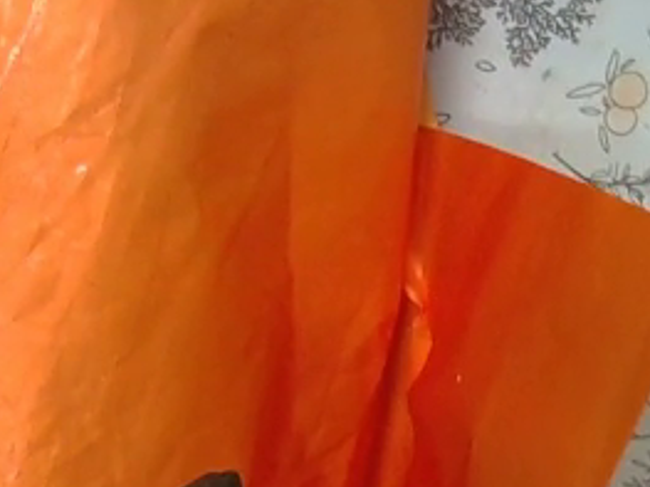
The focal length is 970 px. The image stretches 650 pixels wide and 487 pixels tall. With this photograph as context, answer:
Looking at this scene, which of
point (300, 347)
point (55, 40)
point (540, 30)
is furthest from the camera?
point (540, 30)

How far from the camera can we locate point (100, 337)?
0.684ft

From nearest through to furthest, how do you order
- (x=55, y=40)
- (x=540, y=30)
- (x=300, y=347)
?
(x=55, y=40) → (x=300, y=347) → (x=540, y=30)

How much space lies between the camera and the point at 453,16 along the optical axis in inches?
10.93

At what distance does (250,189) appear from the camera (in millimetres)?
219

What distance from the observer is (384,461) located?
0.265 m

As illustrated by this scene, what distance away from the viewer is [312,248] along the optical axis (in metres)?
0.231

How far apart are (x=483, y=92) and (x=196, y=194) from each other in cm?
9.8

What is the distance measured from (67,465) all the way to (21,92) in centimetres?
7.7

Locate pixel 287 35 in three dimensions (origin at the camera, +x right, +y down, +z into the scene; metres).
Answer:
(-0.007, -0.044, 0.218)

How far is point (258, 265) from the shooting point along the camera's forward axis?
22.3 centimetres

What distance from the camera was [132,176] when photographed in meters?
0.206

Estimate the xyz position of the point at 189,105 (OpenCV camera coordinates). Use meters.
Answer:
(-0.027, -0.028, 0.208)

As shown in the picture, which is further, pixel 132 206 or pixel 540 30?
pixel 540 30

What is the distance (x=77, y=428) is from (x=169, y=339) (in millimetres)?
27

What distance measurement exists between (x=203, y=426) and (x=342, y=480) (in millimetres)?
51

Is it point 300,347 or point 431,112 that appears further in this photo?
point 431,112

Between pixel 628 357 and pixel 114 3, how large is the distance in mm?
120

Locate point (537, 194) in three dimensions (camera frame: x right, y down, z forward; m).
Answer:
(0.046, -0.011, 0.208)

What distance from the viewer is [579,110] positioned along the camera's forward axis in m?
0.258

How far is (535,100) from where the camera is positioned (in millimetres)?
264

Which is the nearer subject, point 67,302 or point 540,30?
point 67,302
